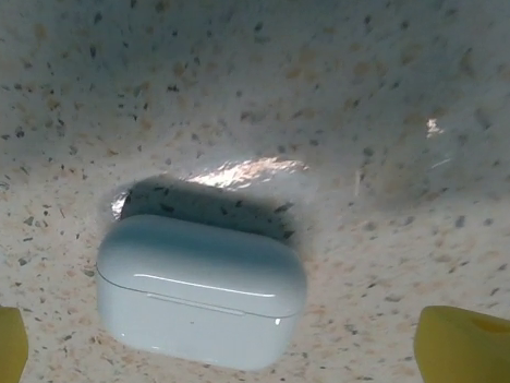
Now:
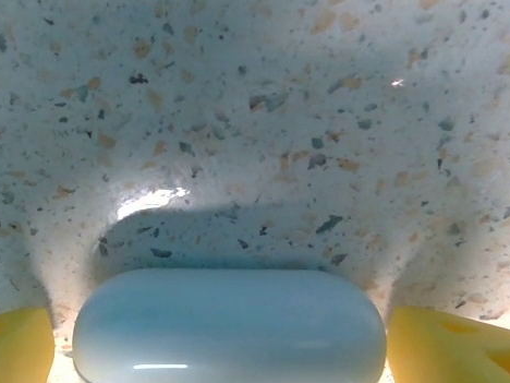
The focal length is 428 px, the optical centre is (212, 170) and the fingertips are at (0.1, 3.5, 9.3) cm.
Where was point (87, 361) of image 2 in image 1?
[105, 266]
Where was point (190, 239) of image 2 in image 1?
[188, 201]
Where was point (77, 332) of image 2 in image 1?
[103, 246]
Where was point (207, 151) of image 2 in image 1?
[209, 142]
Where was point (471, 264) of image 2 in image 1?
[381, 255]
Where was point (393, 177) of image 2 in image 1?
[330, 181]
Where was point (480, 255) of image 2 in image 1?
[387, 250]
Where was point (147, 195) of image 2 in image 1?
[164, 165]
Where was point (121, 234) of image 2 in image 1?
[142, 189]
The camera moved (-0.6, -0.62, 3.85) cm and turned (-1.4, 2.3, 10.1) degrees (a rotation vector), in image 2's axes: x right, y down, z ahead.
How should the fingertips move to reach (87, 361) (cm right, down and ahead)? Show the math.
In image 1: (105, 266)
Lens distortion: small
Without the rotation = (105, 266) rotated by (1.4, -2.3, -10.1) degrees = (105, 275)
Parallax in y = 275 - 361 = -86 px
Pixels from centre = 275 - 170 = 105 px
Depth = (focal length × move down - pixels from centre × move ahead) / parallax = (428 × (-0.62) - 105 × 3.85) / (-86) = (-265.36 - 404.25) / (-86) = -669.61 / (-86) = 7.8 cm
Right of the camera = (x - centre x) × depth / focal length = (87 - 212) × 7.8 / 428 = -2.3 cm
Down from the camera = (y - centre y) × depth / focal length = (361 - 170) × 7.8 / 428 = 3.5 cm
Offset = (right, down, depth) - fingertips = (-2.3, 3.5, 7.8) - (0.1, 3.5, 9.3) = (-2.4, 0.0, -1.5) cm
Would the fingertips close on that exact spot? maybe
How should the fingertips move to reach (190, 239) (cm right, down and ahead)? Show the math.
In image 1: (188, 201)
Lens distortion: small
Without the rotation = (188, 201) rotated by (1.4, -2.3, -10.1) degrees = (176, 196)
Parallax in y = 196 - 239 = -43 px
Pixels from centre = 196 - 170 = 26 px
Depth = (focal length × move down - pixels from centre × move ahead) / parallax = (428 × (-0.62) - 26 × 3.85) / (-43) = (-265.36 - 100.1) / (-43) = -365.46 / (-43) = 8.5 cm
Right of the camera = (x - centre x) × depth / focal length = (190 - 212) × 8.5 / 428 = -0.4 cm
Down from the camera = (y - centre y) × depth / focal length = (239 - 170) × 8.5 / 428 = 1.4 cm
Offset = (right, down, depth) - fingertips = (-0.4, 1.4, 8.5) - (0.1, 3.5, 9.3) = (-0.5, -2.1, -0.8) cm
Would the fingertips close on that exact spot? no
